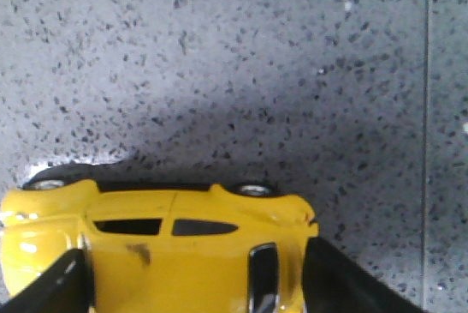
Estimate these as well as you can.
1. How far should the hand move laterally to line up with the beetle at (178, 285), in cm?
Approximately 0.6 cm to the left.
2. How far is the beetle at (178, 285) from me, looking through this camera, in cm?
Looks like 10.9 cm.
